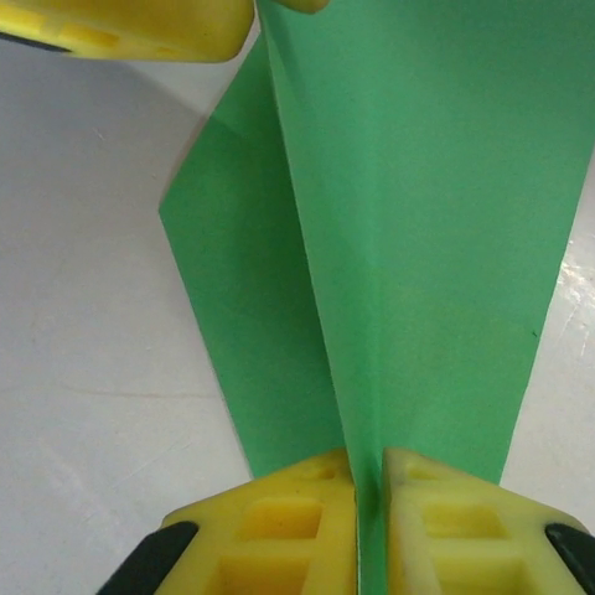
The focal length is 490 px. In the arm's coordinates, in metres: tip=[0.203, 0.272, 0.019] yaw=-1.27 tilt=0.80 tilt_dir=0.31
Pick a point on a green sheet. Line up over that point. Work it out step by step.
Green sheet: pixel (438, 120)
Going straight down, the gripper lands at: (372, 471)
Offset right in the picture ~ 0.017 m
Offset up in the picture ~ 0.085 m
Picture right, in the arm's axes = (cos(yaw), sin(yaw)) = (cos(-1.27), sin(-1.27)) = (0.296, -0.955)
Picture up, in the arm's axes = (-sin(yaw), cos(yaw)) = (0.955, 0.296)
Move = offset right * picture right + offset up * picture up = 0.017 * (0.296, -0.955) + 0.085 * (0.955, 0.296) = (0.086, 0.009) m
Target = tip + move = (0.203, 0.272) + (0.086, 0.009) = (0.289, 0.281) m
Distance to move = sqrt(0.086**2 + 0.009**2) = 0.086 m
Lined up before moving (within 0.02 m)? 0.086 >= 0.02, so no
